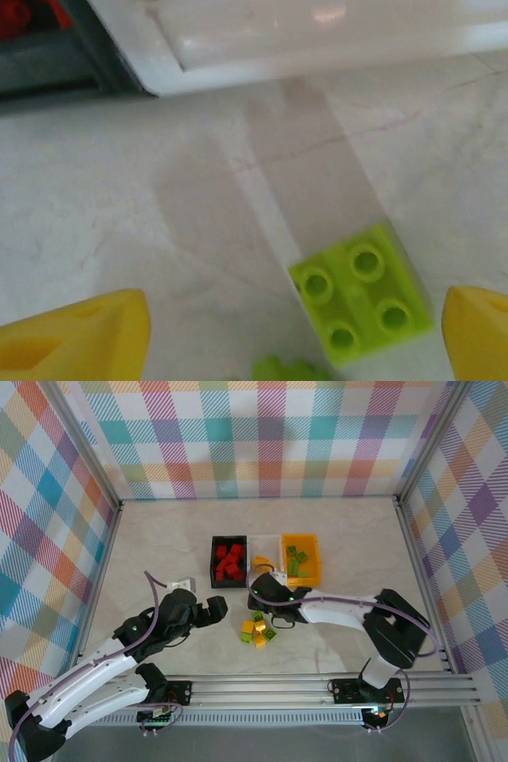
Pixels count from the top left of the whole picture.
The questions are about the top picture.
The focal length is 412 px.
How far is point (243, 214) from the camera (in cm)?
15.0
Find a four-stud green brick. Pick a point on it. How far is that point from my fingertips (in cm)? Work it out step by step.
Where the fingertips would meet: pixel (294, 309), depth ≈ 9.3 cm
Four-stud green brick: pixel (361, 304), depth ≈ 11.4 cm
Ahead = object depth - fingertip depth = 11.4 - 9.3 = 2.1 cm
Right of the fingertips ≈ 1.9 cm
Down from the fingertips ≈ 0.7 cm
Straight-line distance = √(ahead² + right² + down²) = √(2.1² + 1.9² + 0.7²) = 2.9 cm
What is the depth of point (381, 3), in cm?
9.8
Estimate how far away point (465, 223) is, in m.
0.125
